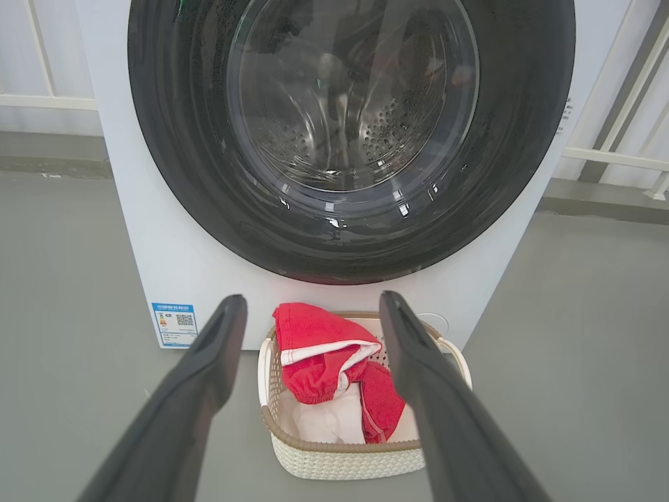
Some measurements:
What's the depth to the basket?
43.4 cm

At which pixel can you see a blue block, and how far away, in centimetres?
The camera can't see the blue block from here.

